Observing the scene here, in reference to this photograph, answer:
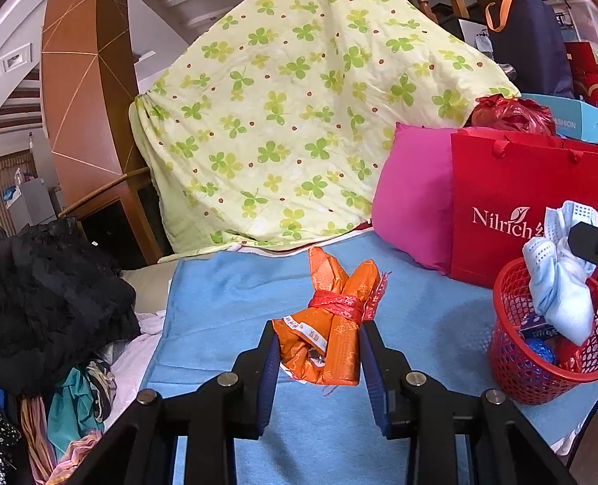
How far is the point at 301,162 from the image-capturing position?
108.7cm

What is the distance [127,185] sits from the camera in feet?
2.95

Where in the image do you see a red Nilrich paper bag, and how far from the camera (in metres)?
[535, 203], 0.316 metres

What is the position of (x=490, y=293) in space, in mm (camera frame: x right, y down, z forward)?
(407, 103, 469)

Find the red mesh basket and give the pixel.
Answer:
[517,371]

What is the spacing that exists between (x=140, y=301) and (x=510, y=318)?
100.7 cm

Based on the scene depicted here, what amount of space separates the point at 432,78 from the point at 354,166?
0.49 meters

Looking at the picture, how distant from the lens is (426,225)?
1.918 feet

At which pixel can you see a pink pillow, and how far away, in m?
(411,203), 0.620 m

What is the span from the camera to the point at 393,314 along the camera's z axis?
50.5cm

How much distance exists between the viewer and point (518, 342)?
0.21 metres

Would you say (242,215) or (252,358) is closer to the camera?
(252,358)

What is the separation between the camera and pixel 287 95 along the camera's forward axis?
1013mm

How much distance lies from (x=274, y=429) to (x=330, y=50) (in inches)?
49.01

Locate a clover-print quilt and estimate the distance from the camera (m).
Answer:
[300,123], 1.051 m

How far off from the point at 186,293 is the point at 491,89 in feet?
3.44

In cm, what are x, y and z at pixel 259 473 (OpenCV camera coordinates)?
(-6.3, 32.2, 27.7)

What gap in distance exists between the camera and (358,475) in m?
0.24

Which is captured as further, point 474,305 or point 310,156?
point 310,156

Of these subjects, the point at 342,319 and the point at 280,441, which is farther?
the point at 280,441

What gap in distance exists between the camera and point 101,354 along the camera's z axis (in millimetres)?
570

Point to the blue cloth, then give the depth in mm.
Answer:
(239, 300), 717 mm
